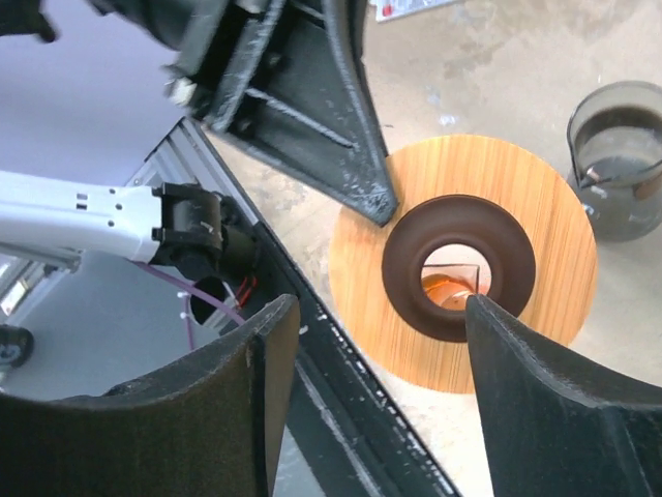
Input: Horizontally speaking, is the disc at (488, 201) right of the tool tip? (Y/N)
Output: Y
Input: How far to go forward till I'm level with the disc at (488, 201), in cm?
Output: 5.6 centimetres
